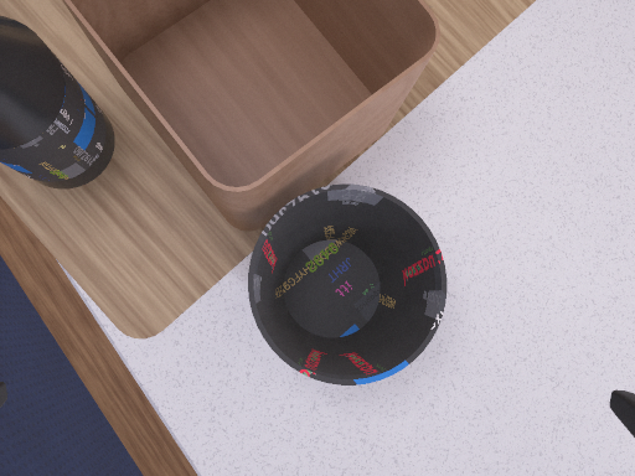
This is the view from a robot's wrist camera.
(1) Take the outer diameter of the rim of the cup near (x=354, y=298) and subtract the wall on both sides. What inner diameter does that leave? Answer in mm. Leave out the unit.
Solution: 77
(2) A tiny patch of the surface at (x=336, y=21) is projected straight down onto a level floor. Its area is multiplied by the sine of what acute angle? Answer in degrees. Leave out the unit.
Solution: 0
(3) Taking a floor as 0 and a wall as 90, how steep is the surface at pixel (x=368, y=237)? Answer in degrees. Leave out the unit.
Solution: 77
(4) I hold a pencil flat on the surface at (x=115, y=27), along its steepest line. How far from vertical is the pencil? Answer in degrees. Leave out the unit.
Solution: 0
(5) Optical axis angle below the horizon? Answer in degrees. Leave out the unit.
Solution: 80
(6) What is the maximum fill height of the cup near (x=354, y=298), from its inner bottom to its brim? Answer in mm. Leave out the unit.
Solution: 59
